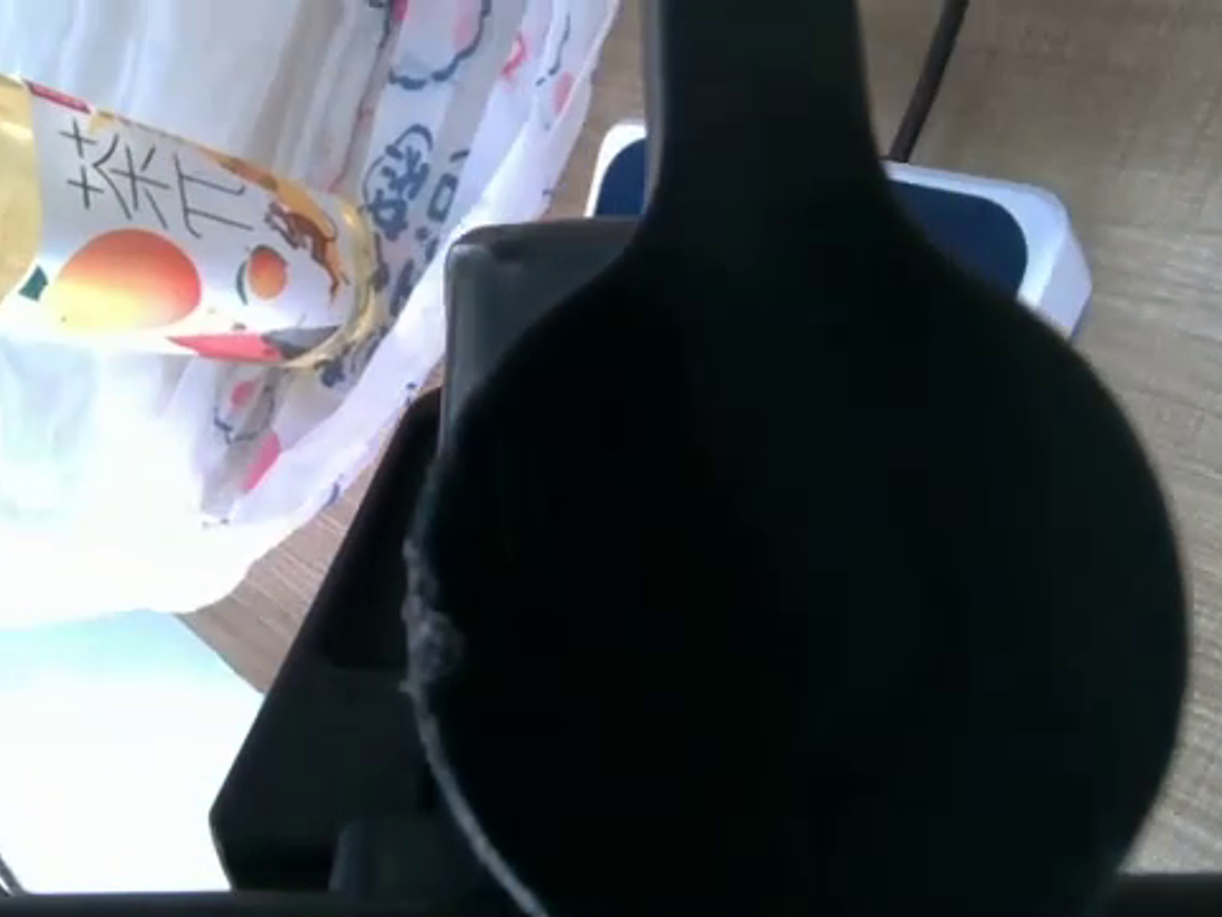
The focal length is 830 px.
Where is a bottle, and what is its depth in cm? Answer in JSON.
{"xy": [39, 217], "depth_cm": 21.2}
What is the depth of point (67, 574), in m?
0.27
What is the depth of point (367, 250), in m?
0.31
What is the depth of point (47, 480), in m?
0.32
